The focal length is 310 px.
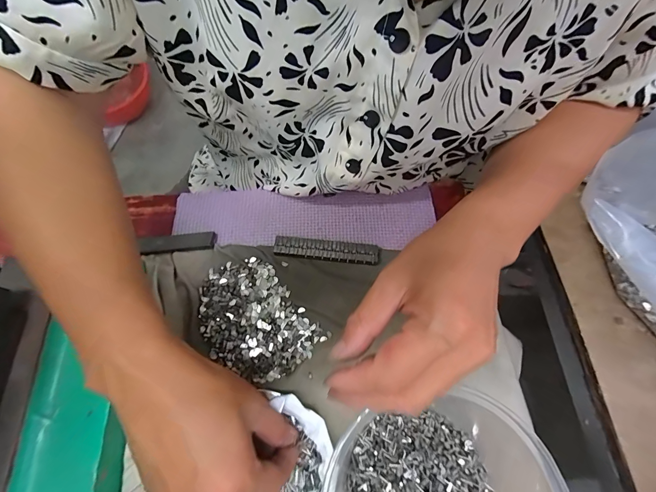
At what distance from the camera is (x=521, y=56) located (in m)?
0.177

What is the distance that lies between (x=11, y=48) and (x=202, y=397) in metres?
0.218

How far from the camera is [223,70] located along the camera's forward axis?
0.213 meters

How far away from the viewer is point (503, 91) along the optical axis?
0.192m

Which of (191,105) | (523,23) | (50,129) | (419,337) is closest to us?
(419,337)

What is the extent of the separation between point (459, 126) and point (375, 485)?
0.260 meters

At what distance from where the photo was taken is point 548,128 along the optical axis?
0.228 meters

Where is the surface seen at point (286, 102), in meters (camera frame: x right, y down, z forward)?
(-0.030, -0.102, 0.224)

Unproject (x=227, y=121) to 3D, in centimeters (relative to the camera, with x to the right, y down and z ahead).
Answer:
(-8.6, -10.6, 26.8)

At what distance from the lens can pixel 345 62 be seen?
19.4 cm

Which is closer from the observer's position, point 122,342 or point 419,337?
point 419,337

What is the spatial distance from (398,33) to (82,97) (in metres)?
0.209

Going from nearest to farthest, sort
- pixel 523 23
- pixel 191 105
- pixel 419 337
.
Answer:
pixel 419 337 → pixel 523 23 → pixel 191 105

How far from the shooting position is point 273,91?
0.217m

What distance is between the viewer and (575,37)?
0.172m

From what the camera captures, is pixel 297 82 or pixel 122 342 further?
pixel 297 82

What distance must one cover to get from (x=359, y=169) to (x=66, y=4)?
0.646 feet

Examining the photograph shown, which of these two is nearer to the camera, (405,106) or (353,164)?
(405,106)

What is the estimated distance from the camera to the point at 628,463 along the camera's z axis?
0.221 meters

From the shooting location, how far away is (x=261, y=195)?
1.099ft

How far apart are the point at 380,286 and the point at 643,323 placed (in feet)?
0.802

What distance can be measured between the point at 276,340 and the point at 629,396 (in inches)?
10.97

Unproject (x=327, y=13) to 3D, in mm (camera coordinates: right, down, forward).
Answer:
(-1, -134, 181)
